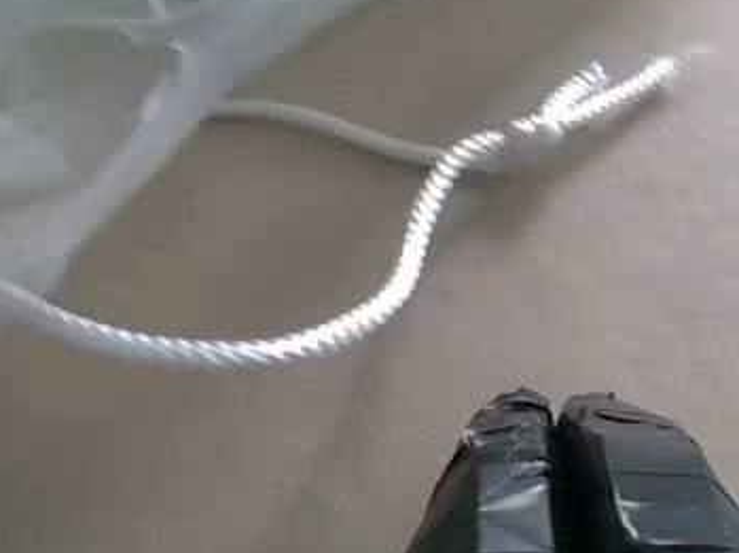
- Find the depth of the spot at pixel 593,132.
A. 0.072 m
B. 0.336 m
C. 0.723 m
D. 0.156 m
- D
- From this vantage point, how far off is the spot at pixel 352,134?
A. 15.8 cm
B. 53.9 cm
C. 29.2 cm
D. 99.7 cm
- A
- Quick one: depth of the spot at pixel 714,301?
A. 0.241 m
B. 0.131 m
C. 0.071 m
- B
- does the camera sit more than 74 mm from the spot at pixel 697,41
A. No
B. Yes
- B
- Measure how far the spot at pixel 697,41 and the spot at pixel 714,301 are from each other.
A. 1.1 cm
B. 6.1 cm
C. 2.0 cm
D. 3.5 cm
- B
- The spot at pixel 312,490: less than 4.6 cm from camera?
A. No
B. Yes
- A
